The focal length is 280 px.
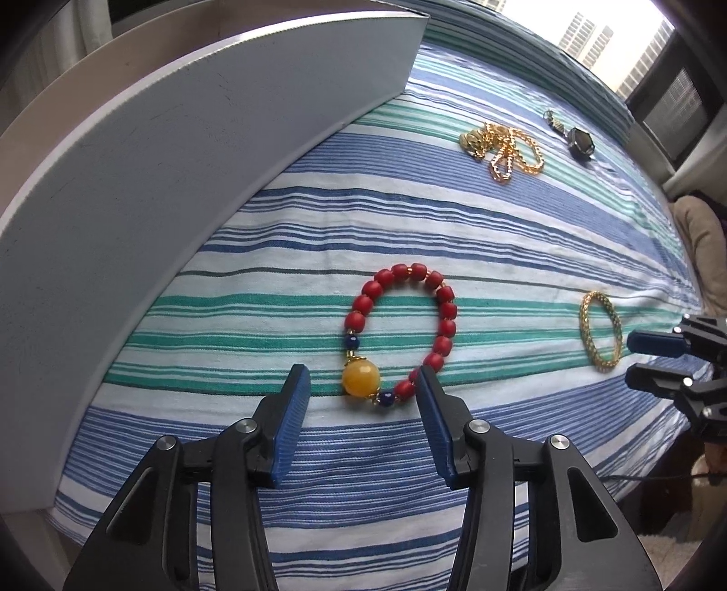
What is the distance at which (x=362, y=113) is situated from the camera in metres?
0.20

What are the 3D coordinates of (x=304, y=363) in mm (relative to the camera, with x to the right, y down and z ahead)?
(-27, 29, 127)

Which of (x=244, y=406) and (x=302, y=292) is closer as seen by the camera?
(x=244, y=406)

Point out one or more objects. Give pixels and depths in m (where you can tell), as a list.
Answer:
- striped cloth (318, 227): 0.158 m
- window (659, 68)
- red bead bracelet (443, 318)
- bangle (600, 332)
- grey open box (182, 159): 0.089 m

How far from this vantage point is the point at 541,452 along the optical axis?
0.07 m

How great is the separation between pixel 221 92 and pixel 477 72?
48.6 cm

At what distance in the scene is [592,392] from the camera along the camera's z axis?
15.1cm

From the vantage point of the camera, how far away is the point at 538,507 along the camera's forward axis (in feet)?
0.17

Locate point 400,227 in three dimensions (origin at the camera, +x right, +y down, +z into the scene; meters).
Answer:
(0.024, -0.045, 0.167)

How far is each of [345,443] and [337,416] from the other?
1.3cm

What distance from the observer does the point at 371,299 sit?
142mm

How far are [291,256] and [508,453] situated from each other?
133 mm

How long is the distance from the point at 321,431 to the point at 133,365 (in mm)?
104

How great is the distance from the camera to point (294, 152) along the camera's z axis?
16.5cm

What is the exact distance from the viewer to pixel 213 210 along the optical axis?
0.13 m

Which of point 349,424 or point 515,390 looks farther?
point 515,390

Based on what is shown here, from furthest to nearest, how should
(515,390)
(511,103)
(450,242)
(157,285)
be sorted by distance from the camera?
(511,103) > (450,242) > (515,390) > (157,285)

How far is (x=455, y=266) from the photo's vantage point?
16.4 centimetres
